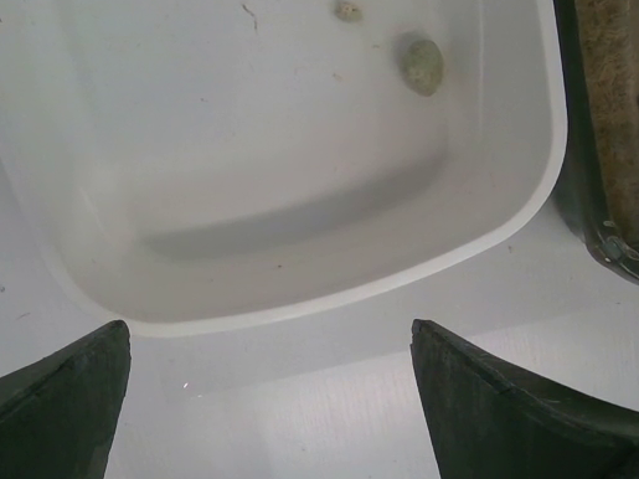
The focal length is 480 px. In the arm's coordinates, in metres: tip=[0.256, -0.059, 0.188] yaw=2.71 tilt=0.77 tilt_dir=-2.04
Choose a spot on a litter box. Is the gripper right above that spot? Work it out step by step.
Litter box: pixel (227, 160)
Spot straight below the gripper: (264, 277)
Error right in the picture ≈ -0.023 m
Error up in the picture ≈ 0.073 m
Picture right, in the arm's axes = (cos(yaw), sin(yaw)) = (cos(2.71), sin(2.71)) = (-0.908, 0.418)
Picture up, in the arm's axes = (-sin(yaw), cos(yaw)) = (-0.418, -0.908)
Move = error right × picture right + error up × picture up = -0.023 × (-0.908, 0.418) + 0.073 × (-0.418, -0.908) = (-0.010, -0.076) m
Goal = tip + move = (0.256, -0.059) + (-0.010, -0.076) = (0.246, -0.135) m
Length of the move = √((-0.010)² + (-0.076)²) = 0.077 m
Lined up (within 0.02 m)? 0.077 ≥ 0.02, so no
